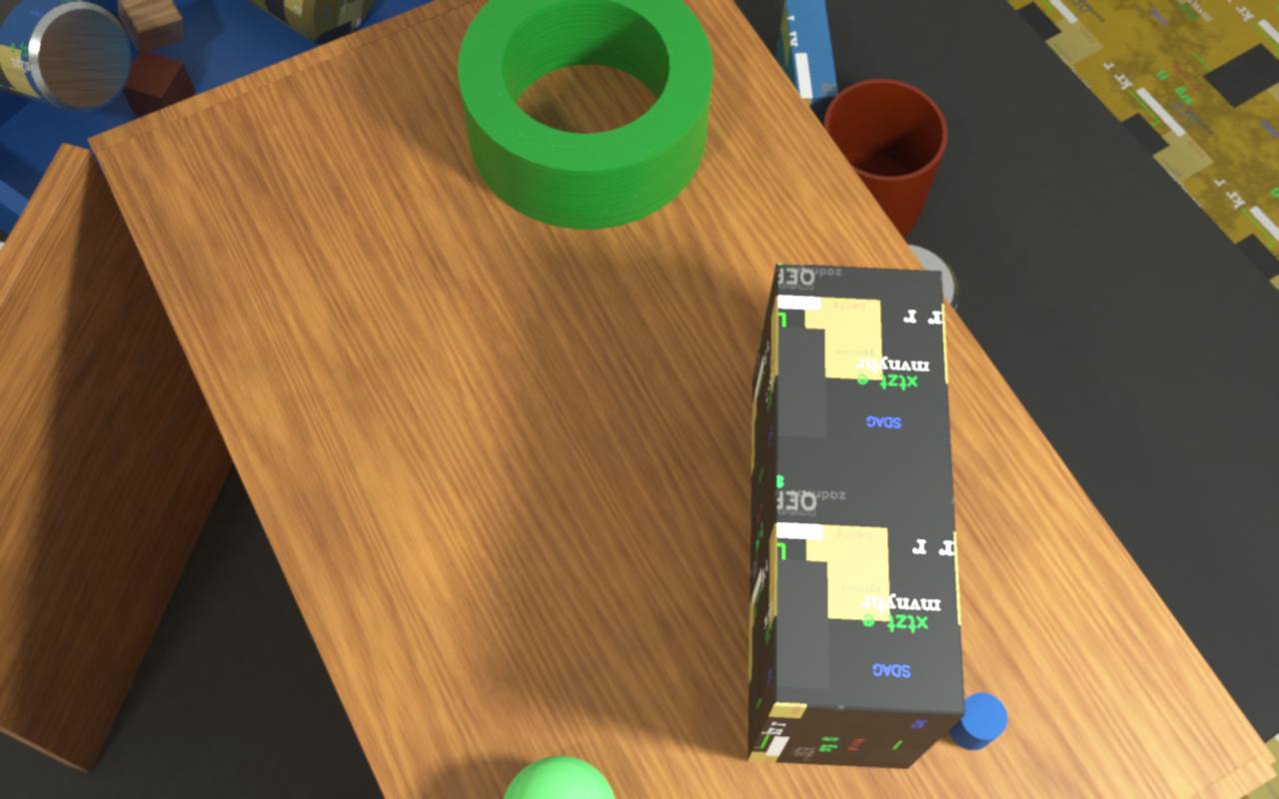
How much distance separates the camera from the cube at 156,84?
1: 175.9cm 2: 103.0cm
-> 2
depth from camera for the spot at 537,32
1: 129.2cm 2: 65.2cm
-> 2
The spot at 379,107 and the can at 63,53: which one is nearer to the camera?
1: the can at 63,53 2: the spot at 379,107
-> 2
